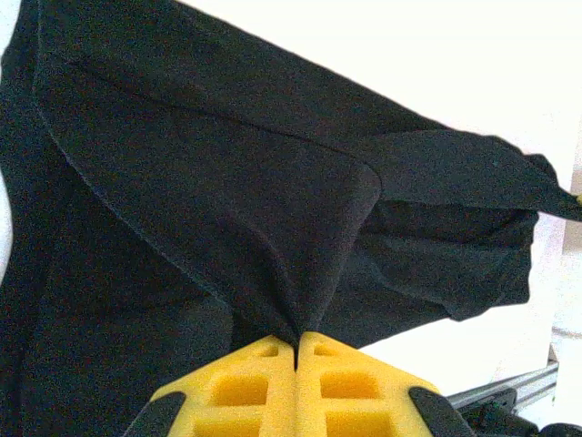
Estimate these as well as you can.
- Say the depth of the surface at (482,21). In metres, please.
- 0.459 m.
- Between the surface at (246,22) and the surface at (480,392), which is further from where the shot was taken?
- The surface at (480,392).
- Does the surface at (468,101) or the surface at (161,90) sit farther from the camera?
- The surface at (468,101).
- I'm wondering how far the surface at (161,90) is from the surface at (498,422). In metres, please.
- 0.594 m.
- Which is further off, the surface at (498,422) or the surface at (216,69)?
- The surface at (498,422).
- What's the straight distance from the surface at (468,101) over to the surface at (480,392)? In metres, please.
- 0.416 m.
